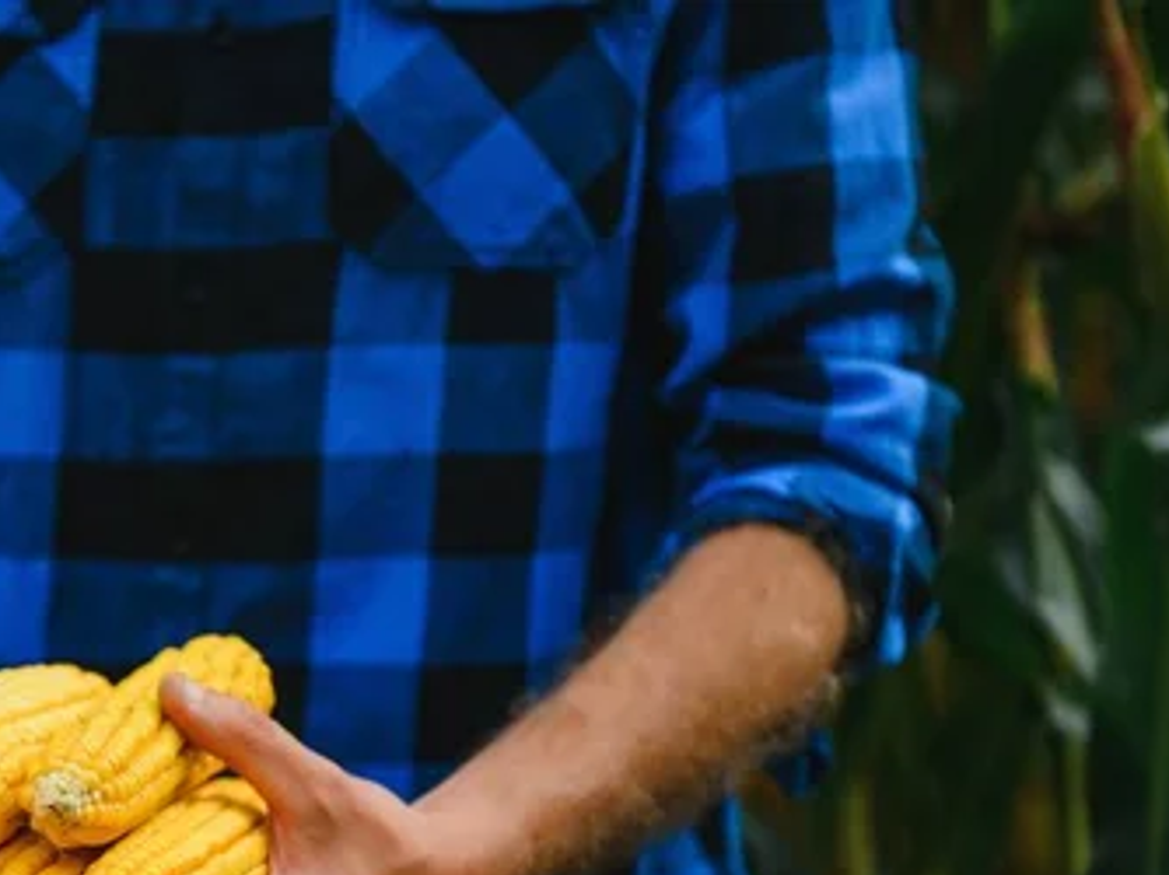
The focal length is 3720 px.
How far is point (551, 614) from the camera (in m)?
1.68
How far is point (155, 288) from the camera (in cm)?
167.8
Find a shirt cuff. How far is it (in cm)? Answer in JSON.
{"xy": [848, 544], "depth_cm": 156.4}
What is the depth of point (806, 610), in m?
1.55
